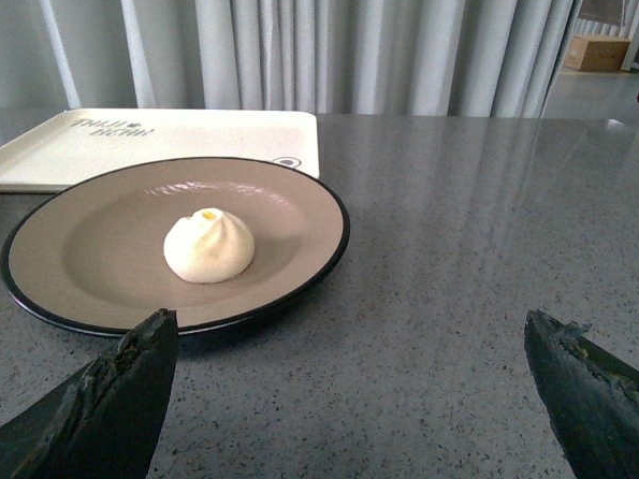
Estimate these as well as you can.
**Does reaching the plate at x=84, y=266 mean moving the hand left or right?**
left

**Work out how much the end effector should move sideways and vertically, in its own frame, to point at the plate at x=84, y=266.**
left: 15.7 cm and down: 9.5 cm

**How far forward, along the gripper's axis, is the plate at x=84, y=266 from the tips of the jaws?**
approximately 15.5 cm

